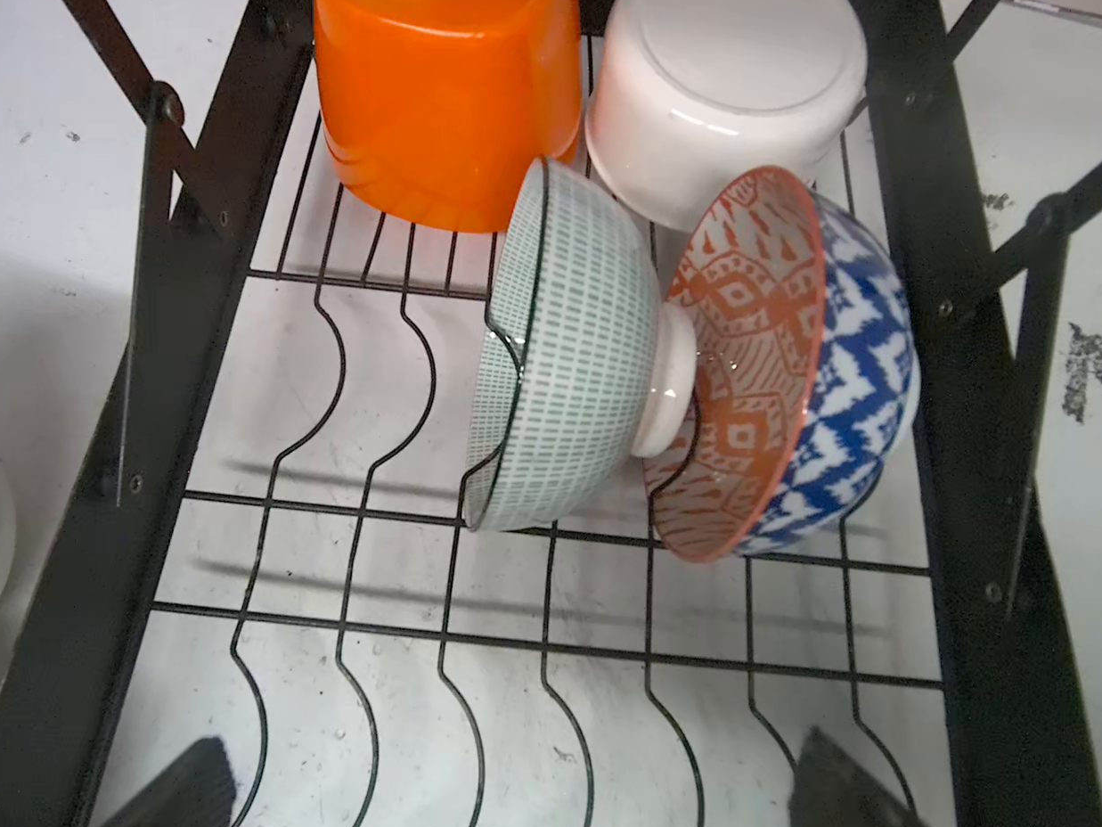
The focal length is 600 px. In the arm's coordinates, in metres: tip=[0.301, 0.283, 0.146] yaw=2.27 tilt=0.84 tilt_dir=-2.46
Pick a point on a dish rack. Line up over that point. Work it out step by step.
Dish rack: at (542, 705)
Spot straight below the gripper: (498, 717)
Error right in the image ≈ 0.016 m
Error up in the image ≈ 0.004 m
Image right, in the arm's axes = (cos(yaw), sin(yaw)) = (cos(2.27), sin(2.27)) = (-0.644, 0.765)
Image up, in the arm's axes = (-sin(yaw), cos(yaw)) = (-0.765, -0.644)
Move = error right × image right + error up × image up = 0.016 × (-0.644, 0.765) + 0.004 × (-0.765, -0.644) = (-0.013, 0.010) m
Target = tip + move = (0.301, 0.283) + (-0.013, 0.010) = (0.288, 0.293) m
Length of the move = √((-0.013)² + 0.010²) = 0.016 m
Lined up before moving (within 0.02 m)? 0.016 < 0.02, so yes
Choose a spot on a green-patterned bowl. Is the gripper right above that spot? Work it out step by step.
Green-patterned bowl: at (583, 326)
Spot straight below the gripper: (498, 717)
Error right in the image ≈ 0.020 m
Error up in the image ≈ 0.088 m
Image right, in the arm's axes = (cos(yaw), sin(yaw)) = (cos(2.27), sin(2.27)) = (-0.644, 0.765)
Image up, in the arm's axes = (-sin(yaw), cos(yaw)) = (-0.765, -0.644)
Move = error right × image right + error up × image up = 0.020 × (-0.644, 0.765) + 0.088 × (-0.765, -0.644) = (-0.080, -0.041) m
Target = tip + move = (0.301, 0.283) + (-0.080, -0.041) = (0.221, 0.242) m
Length of the move = √((-0.080)² + (-0.041)²) = 0.090 m
Lined up (within 0.02 m)? 0.090 ≥ 0.02, so no
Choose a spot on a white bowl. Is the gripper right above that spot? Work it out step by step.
White bowl: at (732, 73)
Spot straight below the gripper: (498, 717)
Error right in the image ≈ 0.086 m
Error up in the image ≈ 0.207 m
Image right, in the arm's axes = (cos(yaw), sin(yaw)) = (cos(2.27), sin(2.27)) = (-0.644, 0.765)
Image up, in the arm's axes = (-sin(yaw), cos(yaw)) = (-0.765, -0.644)
Move = error right × image right + error up × image up = 0.086 × (-0.644, 0.765) + 0.207 × (-0.765, -0.644) = (-0.214, -0.068) m
Target = tip + move = (0.301, 0.283) + (-0.214, -0.068) = (0.087, 0.215) m
Length of the move = √((-0.214)² + (-0.068)²) = 0.225 m
Lined up (within 0.02 m)? 0.225 ≥ 0.02, so no
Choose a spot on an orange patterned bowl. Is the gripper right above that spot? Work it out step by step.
Orange patterned bowl: at (750, 292)
Spot straight below the gripper: (498, 717)
Error right in the image ≈ 0.094 m
Error up in the image ≈ 0.139 m
Image right, in the arm's axes = (cos(yaw), sin(yaw)) = (cos(2.27), sin(2.27)) = (-0.644, 0.765)
Image up, in the arm's axes = (-sin(yaw), cos(yaw)) = (-0.765, -0.644)
Move = error right × image right + error up × image up = 0.094 × (-0.644, 0.765) + 0.139 × (-0.765, -0.644) = (-0.167, -0.018) m
Target = tip + move = (0.301, 0.283) + (-0.167, -0.018) = (0.134, 0.265) m
Length of the move = √((-0.167)² + (-0.018)²) = 0.168 m
Lined up (within 0.02 m)? 0.168 ≥ 0.02, so no
